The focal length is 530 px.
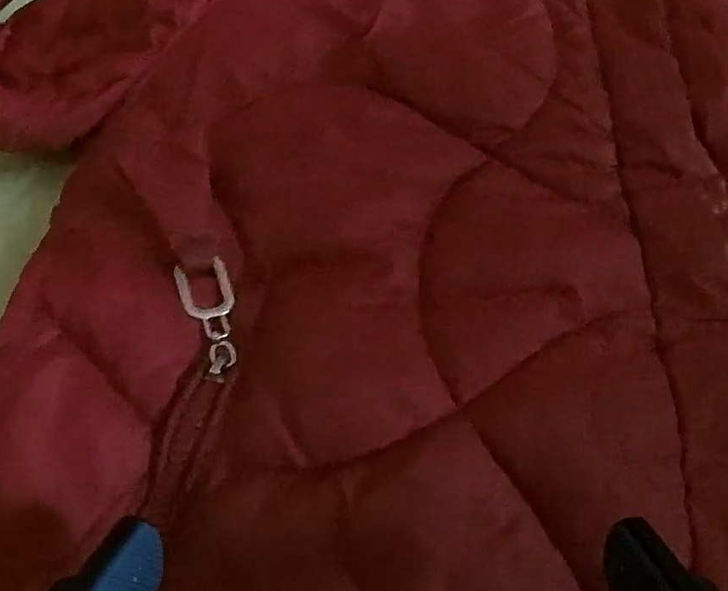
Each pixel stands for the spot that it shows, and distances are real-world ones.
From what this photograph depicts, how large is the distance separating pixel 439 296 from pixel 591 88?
125 mm

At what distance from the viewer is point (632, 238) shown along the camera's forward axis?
180mm

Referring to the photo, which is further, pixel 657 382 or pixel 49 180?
pixel 49 180

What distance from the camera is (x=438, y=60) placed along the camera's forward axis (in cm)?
20.4

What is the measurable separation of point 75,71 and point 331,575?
0.832 ft

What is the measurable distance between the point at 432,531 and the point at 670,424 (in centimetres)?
8.5

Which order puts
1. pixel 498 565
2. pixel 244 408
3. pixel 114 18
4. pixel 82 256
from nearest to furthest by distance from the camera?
pixel 498 565, pixel 244 408, pixel 82 256, pixel 114 18

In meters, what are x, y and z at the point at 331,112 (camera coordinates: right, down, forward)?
(-0.013, -0.071, 0.196)

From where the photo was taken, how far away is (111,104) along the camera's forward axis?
0.21 m

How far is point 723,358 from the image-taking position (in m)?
0.16

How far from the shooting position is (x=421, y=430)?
0.14 metres

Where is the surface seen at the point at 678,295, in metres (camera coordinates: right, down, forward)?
(0.115, -0.003, 0.169)

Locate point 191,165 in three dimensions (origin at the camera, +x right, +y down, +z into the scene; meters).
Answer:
(-0.064, -0.050, 0.186)

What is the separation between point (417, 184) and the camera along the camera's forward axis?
0.18 metres

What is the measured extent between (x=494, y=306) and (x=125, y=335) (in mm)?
116

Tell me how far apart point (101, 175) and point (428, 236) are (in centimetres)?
13.1

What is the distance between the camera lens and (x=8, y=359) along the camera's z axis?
0.14 m

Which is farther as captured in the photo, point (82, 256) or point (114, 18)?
point (114, 18)

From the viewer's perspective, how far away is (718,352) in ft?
0.51

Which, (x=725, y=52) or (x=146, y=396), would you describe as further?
(x=725, y=52)

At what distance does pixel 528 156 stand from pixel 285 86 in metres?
0.10

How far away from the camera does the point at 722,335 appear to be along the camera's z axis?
6.29 inches

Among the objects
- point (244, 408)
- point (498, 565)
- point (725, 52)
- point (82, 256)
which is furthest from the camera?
point (725, 52)
